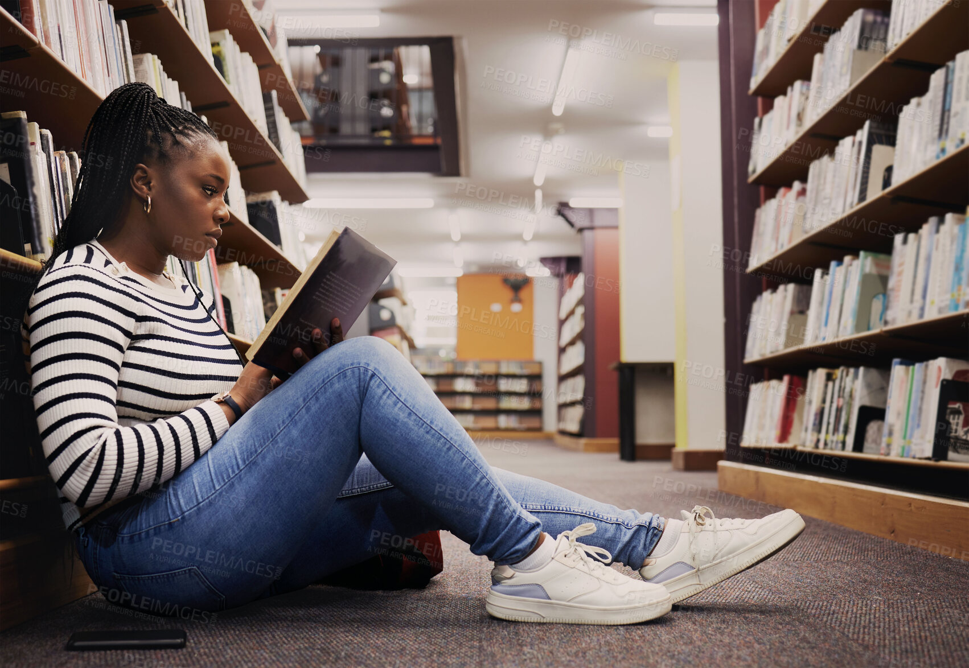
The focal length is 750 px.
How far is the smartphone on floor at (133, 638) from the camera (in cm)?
93.7
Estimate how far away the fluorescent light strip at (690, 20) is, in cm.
419.1
